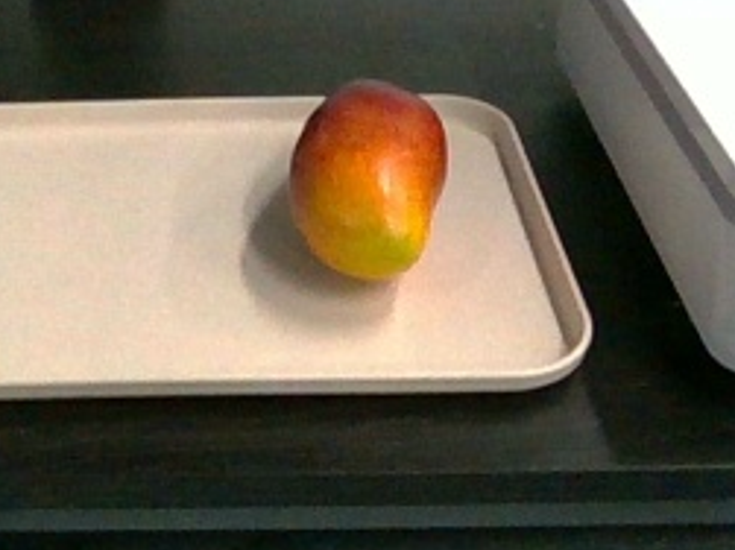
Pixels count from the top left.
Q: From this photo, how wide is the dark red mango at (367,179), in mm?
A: 60 millimetres
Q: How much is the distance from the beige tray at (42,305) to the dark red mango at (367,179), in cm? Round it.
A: 14 centimetres
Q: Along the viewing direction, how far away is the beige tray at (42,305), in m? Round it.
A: 0.47 metres
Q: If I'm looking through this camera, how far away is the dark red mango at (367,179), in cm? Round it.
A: 45 centimetres
